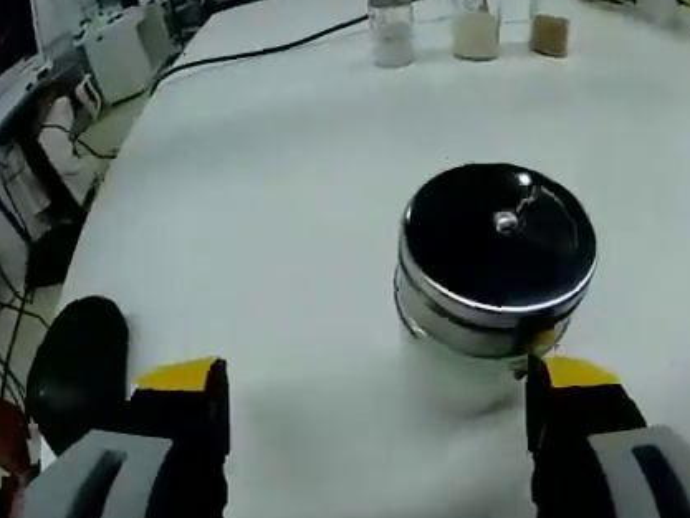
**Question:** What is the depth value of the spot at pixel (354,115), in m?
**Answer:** Along the camera's viewing axis, the spot at pixel (354,115) is 0.243 m out.

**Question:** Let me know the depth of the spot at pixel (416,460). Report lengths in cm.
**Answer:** The distance from the camera to the spot at pixel (416,460) is 15.2 cm.

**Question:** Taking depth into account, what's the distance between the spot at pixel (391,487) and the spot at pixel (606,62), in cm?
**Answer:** The direct distance between the spot at pixel (391,487) and the spot at pixel (606,62) works out to 46.0 cm.

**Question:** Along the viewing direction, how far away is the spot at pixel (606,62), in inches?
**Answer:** Along the camera's viewing axis, the spot at pixel (606,62) is 10.7 in out.

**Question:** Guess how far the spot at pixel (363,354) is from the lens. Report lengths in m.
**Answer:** Relative to the camera, the spot at pixel (363,354) sits at a depth of 0.176 m.

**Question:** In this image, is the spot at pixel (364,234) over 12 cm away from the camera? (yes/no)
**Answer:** Yes

